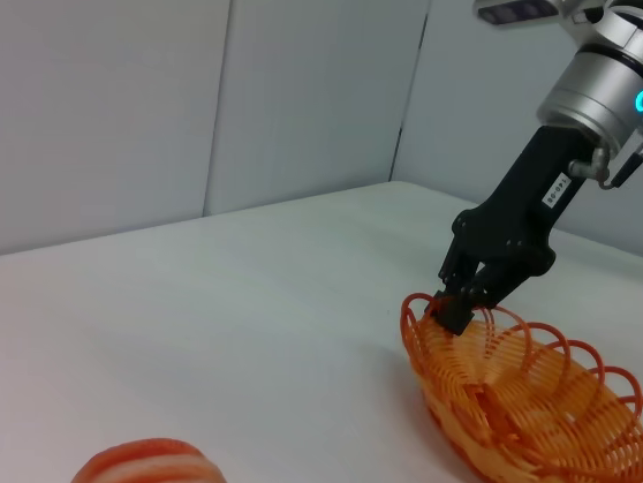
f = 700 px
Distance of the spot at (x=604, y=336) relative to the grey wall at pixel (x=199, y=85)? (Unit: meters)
0.384 m
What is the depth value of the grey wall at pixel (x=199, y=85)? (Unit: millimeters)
It's about 585 mm away.
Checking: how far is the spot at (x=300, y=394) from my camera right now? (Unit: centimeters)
Roughly 38.9 cm from the viewpoint.
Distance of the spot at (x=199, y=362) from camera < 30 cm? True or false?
false
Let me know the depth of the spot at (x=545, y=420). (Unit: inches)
The depth is 15.3 in.
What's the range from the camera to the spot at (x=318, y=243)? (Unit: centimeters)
I'd estimate 63.8 cm.
